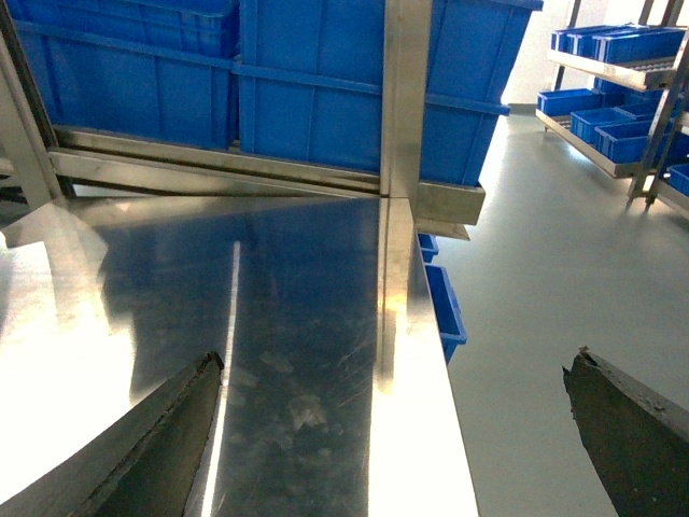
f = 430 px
the surface at (295, 31) camera distance: 69.7 cm
depth gap the surface at (415, 50) vs the surface at (446, 403): 26.8 cm
depth order the surface at (347, 322) vs the surface at (202, 26) - farther: the surface at (202, 26)
